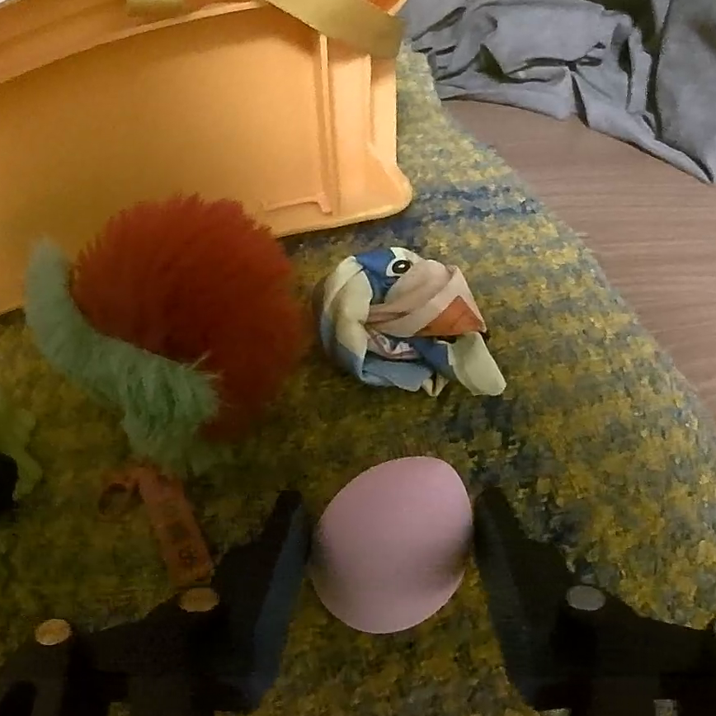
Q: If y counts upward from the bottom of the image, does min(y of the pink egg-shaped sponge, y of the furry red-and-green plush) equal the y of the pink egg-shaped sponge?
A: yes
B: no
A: A
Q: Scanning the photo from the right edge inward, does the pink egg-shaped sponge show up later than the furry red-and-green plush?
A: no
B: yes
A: A
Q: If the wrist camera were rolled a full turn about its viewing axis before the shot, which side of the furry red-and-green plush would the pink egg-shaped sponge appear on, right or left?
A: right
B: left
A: A
